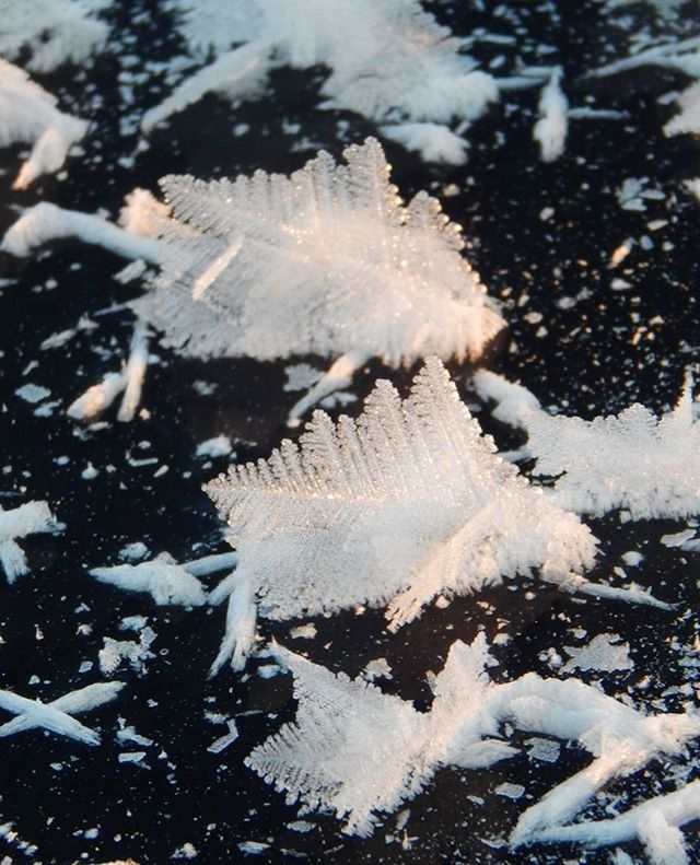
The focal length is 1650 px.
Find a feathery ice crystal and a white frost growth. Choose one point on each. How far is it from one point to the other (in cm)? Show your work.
Feathery ice crystal: pixel (387, 515), depth ≈ 15.1 cm
White frost growth: pixel (450, 738), depth ≈ 14.6 cm
Difference across the image ≈ 2.0 cm
Depth difference = 15.1 - 14.6 = 0.5 cm
Total distance = √(difference across the image² + depth difference²) = √(2.0² + 0.5²) = 2.1 cm
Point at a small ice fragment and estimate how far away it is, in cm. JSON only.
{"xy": [599, 655], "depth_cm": 14.8}
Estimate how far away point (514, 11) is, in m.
0.187
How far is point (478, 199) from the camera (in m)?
0.172
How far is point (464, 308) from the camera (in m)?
0.164
